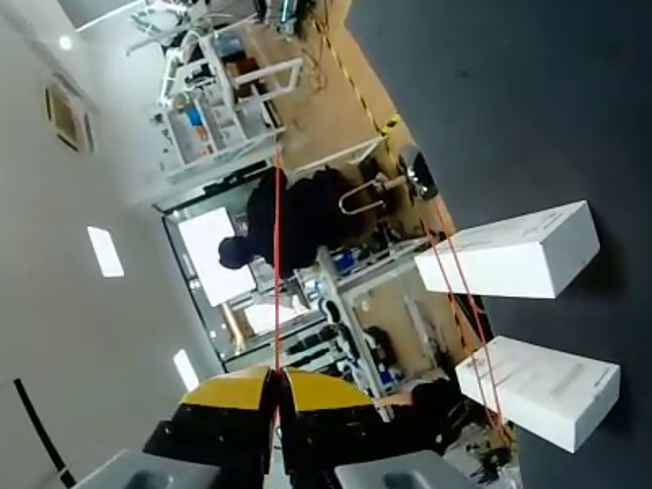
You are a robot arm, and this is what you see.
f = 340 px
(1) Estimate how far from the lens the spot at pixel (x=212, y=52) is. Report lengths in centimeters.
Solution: 262.5
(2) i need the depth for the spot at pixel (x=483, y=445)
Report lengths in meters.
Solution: 2.355
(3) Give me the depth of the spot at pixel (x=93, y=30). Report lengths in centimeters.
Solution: 402.6
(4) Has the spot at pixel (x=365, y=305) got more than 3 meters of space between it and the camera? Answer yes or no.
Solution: Yes.
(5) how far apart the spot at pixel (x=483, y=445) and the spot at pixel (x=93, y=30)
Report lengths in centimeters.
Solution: 772.9
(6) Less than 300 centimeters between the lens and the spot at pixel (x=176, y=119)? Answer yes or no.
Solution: No.
